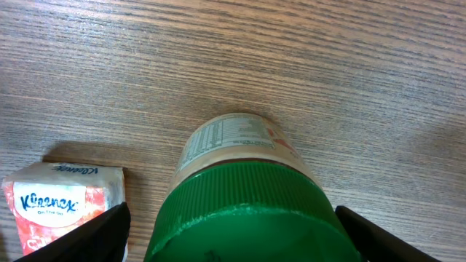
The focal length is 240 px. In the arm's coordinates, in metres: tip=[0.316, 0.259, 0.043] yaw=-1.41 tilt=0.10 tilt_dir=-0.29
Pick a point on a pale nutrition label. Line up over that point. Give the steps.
Pale nutrition label: pixel (240, 129)
Where the gripper would land: (226, 158)
Offset right in the image ≈ 0.006 m
Offset up in the image ≈ 0.028 m
Image right, in the arm's axes = (cos(yaw), sin(yaw)) = (cos(-1.41), sin(-1.41)) = (0.160, -0.987)
Image up, in the arm's axes = (-sin(yaw), cos(yaw)) = (0.987, 0.160)
Move = offset right * image right + offset up * image up = 0.006 * (0.160, -0.987) + 0.028 * (0.987, 0.160) = (0.029, -0.001) m
Target = tip + move = (0.316, 0.259) + (0.029, -0.001) = (0.345, 0.258) m
Length of the move = sqrt(0.029^2 + (-0.001)^2) = 0.029 m
Lined up before the move (within 0.02 m)? 0.029 >= 0.02, so no
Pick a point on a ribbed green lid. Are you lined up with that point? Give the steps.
Ribbed green lid: pixel (246, 212)
Where the gripper would land: (226, 158)
Offset right in the image ≈ 0.003 m
Offset up in the image ≈ 0.024 m (measured in the arm's xy plane; from this camera angle, the point appears below the landing spot)
Image right, in the arm's axes = (cos(yaw), sin(yaw)) = (cos(-1.41), sin(-1.41)) = (0.160, -0.987)
Image up, in the arm's axes = (-sin(yaw), cos(yaw)) = (0.987, 0.160)
Move = offset right * image right + offset up * image up = 0.003 * (0.160, -0.987) + 0.024 * (0.987, 0.160) = (0.024, 0.001) m
Target = tip + move = (0.316, 0.259) + (0.024, 0.001) = (0.340, 0.260) m
Length of the move = sqrt(0.024^2 + 0.001^2) = 0.024 m
Lined up (within 0.02 m)? 0.024 >= 0.02, so no
